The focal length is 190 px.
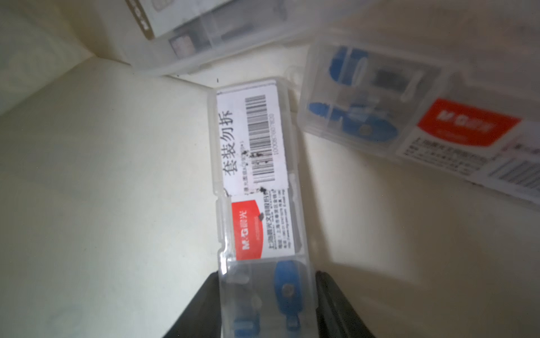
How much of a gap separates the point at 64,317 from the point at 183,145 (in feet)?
0.333

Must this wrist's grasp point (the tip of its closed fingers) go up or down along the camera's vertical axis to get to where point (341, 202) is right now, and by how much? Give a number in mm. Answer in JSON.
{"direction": "up", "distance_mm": 37}

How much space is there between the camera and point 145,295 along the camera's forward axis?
0.312 feet

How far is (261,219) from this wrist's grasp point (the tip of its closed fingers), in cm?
3.7

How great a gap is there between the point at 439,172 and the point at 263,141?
0.285 ft

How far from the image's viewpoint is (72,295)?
0.099 meters

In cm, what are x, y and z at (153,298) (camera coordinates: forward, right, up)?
(9.4, -5.7, -5.8)

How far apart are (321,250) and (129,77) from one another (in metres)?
0.147

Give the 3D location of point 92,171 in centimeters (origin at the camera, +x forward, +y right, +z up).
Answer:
(11.0, -10.2, 0.1)

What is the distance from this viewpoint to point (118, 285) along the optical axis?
98 mm

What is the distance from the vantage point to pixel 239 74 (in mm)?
102

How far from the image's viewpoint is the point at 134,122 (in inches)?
4.41

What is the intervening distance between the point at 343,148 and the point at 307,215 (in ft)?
0.124

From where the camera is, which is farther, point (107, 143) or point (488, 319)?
point (107, 143)

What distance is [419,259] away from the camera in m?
0.088

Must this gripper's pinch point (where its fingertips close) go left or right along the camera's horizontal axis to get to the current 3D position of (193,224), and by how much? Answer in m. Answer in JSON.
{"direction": "left", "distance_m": 0.039}

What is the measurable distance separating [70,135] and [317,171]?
0.489 feet

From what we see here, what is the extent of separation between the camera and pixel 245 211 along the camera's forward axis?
0.080 metres

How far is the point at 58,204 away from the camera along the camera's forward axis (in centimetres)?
10.9

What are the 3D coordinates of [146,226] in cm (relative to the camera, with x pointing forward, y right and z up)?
(10.2, -6.6, -2.6)

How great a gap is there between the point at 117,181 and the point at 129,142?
0.022 m

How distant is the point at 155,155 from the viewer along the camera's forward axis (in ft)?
0.353

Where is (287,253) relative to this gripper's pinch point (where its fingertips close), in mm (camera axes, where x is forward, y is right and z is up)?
(-19, 7, 21)

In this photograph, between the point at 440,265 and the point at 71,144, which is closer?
the point at 440,265
